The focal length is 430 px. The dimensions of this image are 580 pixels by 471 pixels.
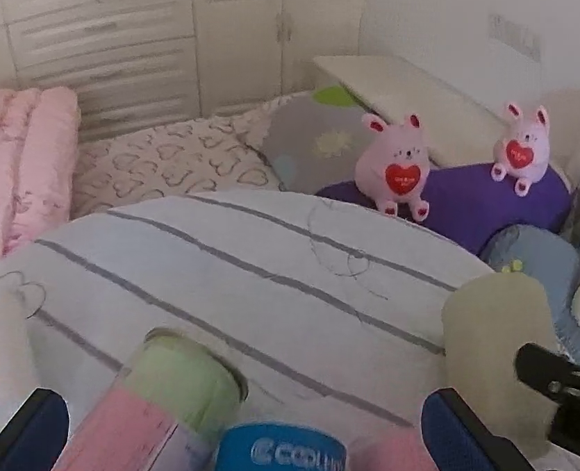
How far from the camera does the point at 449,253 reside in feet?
1.202

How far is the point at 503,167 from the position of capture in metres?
0.740

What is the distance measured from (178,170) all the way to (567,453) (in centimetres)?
118.4

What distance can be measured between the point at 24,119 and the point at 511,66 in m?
1.462

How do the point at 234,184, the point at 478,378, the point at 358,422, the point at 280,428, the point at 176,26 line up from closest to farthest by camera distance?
the point at 280,428 → the point at 478,378 → the point at 358,422 → the point at 234,184 → the point at 176,26

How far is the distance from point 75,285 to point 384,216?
0.283 metres

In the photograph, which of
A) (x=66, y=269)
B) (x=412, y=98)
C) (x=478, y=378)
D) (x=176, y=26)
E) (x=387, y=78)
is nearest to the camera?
(x=478, y=378)

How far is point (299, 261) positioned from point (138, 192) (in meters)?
0.909

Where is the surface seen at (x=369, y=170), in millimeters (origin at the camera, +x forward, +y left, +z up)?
(632, -119, 98)

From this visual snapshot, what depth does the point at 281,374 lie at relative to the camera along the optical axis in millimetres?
264

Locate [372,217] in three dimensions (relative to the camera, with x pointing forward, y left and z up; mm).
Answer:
(398, -78, 17)

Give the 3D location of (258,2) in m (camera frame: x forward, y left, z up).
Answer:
(1.674, 0.114, 1.022)

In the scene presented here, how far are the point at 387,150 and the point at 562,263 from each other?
380 mm

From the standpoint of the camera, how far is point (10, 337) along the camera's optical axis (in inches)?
8.34

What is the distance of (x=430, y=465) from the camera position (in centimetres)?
16.9

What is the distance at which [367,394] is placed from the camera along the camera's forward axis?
256 millimetres

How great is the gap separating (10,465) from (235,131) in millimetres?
1419

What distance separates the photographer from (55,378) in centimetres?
24.4

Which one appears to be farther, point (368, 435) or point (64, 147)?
point (64, 147)

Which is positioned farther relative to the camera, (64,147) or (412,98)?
(412,98)

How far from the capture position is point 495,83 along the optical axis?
1.208 meters

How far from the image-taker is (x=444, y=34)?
136.8cm

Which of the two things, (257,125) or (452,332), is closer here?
(452,332)
